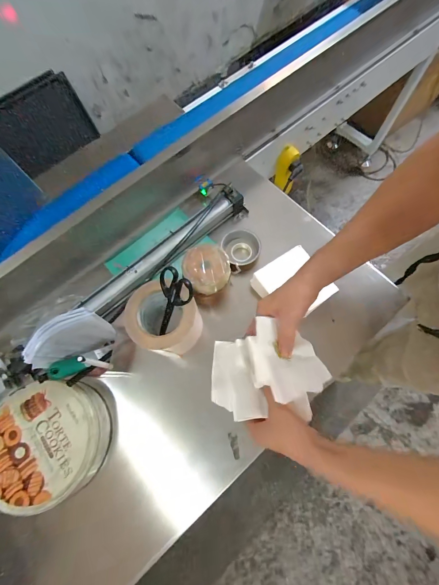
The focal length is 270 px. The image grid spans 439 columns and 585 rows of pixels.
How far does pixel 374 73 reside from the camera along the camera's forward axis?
2.621ft

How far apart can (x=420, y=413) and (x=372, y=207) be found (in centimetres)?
119.3

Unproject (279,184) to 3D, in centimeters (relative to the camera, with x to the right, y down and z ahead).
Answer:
(18.6, -33.2, 83.0)

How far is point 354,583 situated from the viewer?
98.8 cm

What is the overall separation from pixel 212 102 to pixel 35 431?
2.880 feet

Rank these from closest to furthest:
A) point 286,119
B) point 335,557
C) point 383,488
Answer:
point 383,488, point 286,119, point 335,557

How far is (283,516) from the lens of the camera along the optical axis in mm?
1059

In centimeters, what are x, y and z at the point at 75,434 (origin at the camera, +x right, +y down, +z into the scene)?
(-22.7, 22.4, 42.5)

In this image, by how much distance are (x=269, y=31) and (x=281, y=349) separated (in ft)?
8.125

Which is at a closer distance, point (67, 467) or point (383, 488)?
point (383, 488)

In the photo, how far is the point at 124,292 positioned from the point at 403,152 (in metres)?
1.870

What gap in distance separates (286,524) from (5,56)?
7.044ft

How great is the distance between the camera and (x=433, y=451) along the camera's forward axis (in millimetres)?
1119

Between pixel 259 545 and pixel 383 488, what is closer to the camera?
pixel 383 488

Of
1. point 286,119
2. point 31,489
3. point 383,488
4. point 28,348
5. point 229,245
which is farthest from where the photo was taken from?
point 286,119

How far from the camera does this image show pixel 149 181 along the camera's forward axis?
52.2 cm

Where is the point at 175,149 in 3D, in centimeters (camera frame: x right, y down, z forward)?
(-8.1, -26.4, 49.6)

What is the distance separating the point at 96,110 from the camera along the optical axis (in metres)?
1.384

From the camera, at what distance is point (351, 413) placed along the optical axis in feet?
3.847

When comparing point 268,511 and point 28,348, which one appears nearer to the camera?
point 28,348

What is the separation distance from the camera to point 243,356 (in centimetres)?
41.8

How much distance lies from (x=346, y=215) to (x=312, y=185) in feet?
0.879

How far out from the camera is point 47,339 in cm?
36.9
